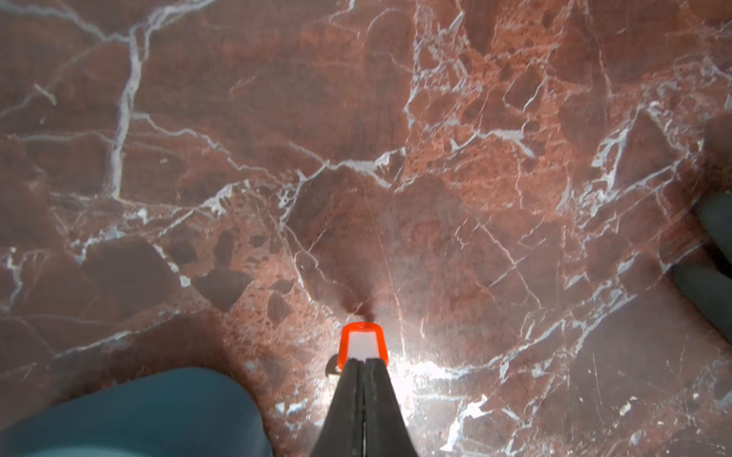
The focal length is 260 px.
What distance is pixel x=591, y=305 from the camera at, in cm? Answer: 16.5 centimeters
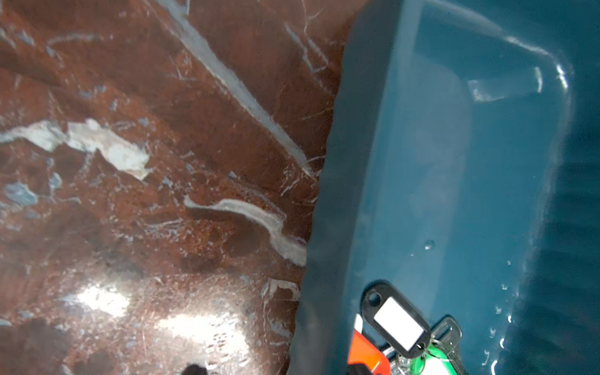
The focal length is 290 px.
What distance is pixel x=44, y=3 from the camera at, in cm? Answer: 10.5 centimeters
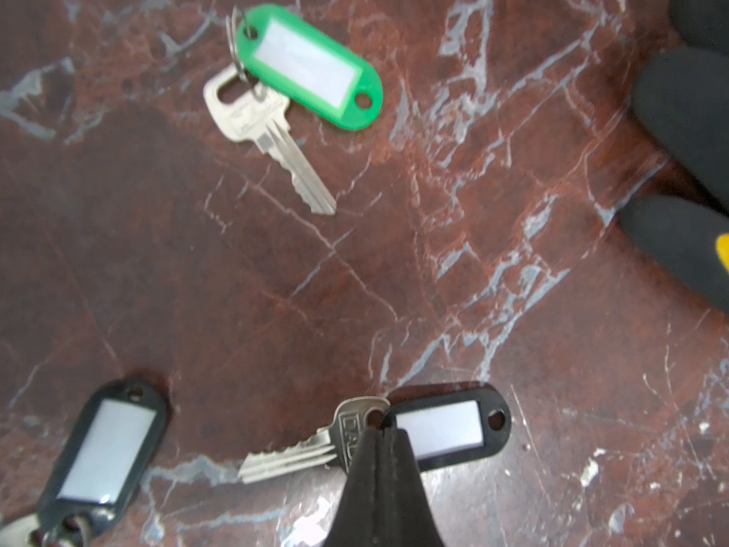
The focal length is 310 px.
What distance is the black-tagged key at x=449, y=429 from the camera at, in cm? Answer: 10.6 centimeters
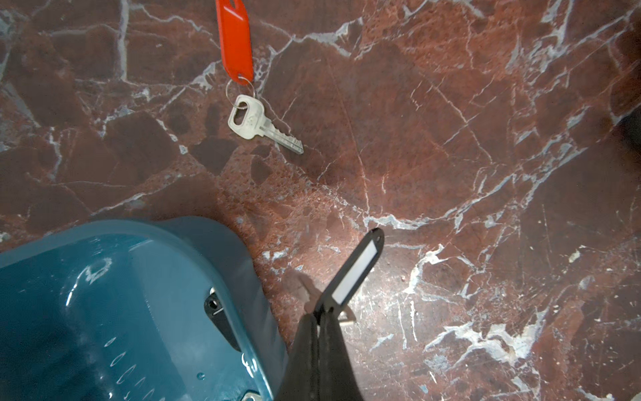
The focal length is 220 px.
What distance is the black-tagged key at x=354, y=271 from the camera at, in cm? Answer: 10.0 centimeters
